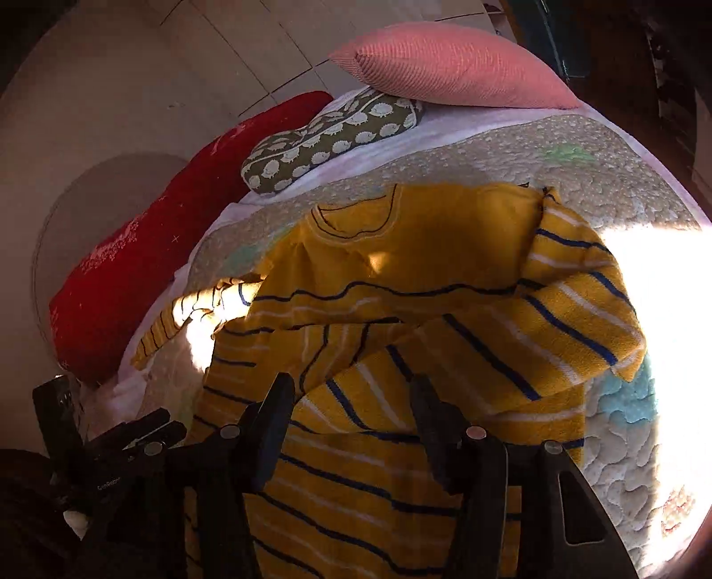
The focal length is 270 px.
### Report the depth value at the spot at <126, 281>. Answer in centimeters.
about 54.3 cm

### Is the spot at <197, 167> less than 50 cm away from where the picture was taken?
nope

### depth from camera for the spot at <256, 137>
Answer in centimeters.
about 72.2 cm

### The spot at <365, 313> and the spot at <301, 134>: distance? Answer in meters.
about 0.550 m

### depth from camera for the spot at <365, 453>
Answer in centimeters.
about 16.9 cm

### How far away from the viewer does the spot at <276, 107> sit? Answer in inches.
about 34.9 in

